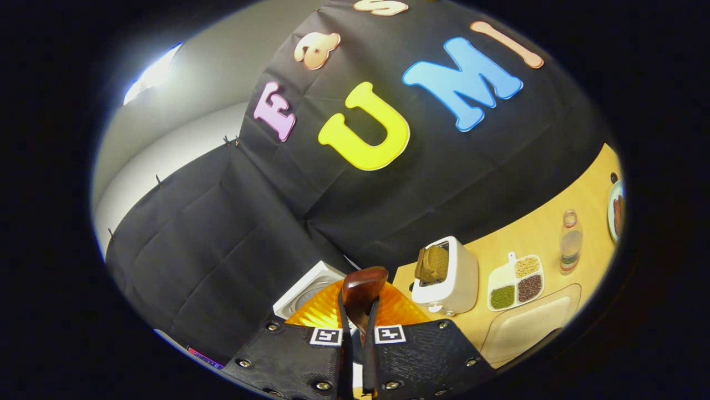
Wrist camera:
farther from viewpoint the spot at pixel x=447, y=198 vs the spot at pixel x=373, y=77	the spot at pixel x=447, y=198
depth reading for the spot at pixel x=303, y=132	69 cm
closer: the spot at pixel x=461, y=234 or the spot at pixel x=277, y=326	the spot at pixel x=277, y=326
